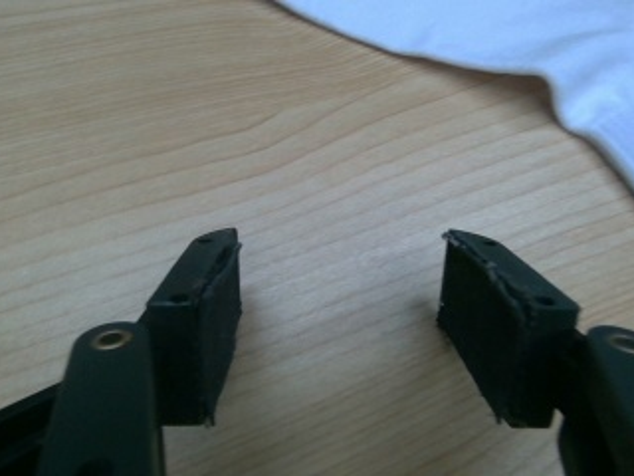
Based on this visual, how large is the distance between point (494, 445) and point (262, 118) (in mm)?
110

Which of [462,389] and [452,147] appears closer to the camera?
[462,389]

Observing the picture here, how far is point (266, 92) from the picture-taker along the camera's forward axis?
143 millimetres

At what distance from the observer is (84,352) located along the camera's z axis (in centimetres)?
5.9

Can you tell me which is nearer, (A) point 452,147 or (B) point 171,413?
(B) point 171,413

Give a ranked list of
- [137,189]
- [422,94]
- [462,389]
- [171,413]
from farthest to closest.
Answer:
[422,94] → [137,189] → [462,389] → [171,413]

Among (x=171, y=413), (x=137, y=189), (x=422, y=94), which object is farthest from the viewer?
(x=422, y=94)

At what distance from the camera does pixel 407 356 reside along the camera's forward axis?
10.3cm

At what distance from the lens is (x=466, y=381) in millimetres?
101

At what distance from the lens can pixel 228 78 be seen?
0.146 m

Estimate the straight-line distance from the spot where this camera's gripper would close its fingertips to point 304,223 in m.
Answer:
0.016

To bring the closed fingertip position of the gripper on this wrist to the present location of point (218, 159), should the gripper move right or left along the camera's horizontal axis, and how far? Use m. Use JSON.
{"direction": "left", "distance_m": 0.036}

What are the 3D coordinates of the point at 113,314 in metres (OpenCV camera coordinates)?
(-0.051, 0.019, 0.105)

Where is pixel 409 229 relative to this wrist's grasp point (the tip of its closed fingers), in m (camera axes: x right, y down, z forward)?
(0.019, -0.009, 0.007)

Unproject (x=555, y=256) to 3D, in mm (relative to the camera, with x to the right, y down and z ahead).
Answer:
(64, 5, 117)

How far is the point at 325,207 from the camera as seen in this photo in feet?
0.400

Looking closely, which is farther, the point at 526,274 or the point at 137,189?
the point at 137,189

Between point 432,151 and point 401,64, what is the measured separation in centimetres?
4.0

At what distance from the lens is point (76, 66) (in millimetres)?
146

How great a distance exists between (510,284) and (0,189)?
0.135 metres

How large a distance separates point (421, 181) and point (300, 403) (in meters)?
0.071

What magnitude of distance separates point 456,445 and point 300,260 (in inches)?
2.19

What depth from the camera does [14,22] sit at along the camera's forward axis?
15.7 cm

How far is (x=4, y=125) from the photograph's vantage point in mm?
132

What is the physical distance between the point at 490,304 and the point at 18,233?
11.9cm

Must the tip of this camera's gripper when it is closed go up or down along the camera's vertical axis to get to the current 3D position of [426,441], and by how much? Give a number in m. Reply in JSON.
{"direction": "down", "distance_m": 0.038}

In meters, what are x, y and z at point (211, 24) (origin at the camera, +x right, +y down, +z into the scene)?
(-0.040, -0.081, 0.160)
